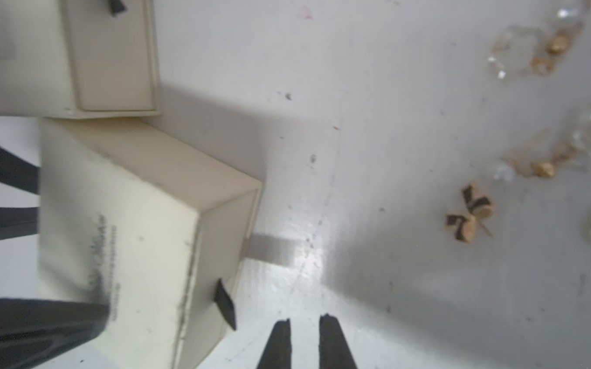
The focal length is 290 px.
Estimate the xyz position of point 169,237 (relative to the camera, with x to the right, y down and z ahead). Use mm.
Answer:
(-39, 15, 89)

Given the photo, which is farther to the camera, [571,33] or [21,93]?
[21,93]

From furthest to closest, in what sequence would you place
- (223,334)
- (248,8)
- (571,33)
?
(223,334) → (248,8) → (571,33)

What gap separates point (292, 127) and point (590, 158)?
0.268 feet

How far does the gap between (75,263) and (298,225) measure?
88 millimetres

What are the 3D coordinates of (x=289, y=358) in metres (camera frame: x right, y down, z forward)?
(-0.002, 0.040, 0.077)

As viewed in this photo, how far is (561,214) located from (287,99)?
8.5cm

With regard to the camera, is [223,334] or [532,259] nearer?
[532,259]

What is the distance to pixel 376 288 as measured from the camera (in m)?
0.106

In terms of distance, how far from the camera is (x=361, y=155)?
3.90 inches

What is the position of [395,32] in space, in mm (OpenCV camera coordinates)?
(30, -43, 88)

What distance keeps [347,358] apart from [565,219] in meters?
0.069

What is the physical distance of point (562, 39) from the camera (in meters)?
0.077

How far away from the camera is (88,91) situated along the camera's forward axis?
0.328 ft

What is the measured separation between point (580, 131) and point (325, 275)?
0.083 meters

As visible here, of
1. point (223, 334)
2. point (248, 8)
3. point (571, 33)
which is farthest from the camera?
point (223, 334)

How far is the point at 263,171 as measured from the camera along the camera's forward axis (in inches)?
4.39

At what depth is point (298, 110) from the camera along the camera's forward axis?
10.2 cm

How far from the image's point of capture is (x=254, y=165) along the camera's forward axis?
0.368 ft

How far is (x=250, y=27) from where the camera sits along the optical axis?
101 mm

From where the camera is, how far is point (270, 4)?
0.320ft

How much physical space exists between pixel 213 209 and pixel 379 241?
5.6cm
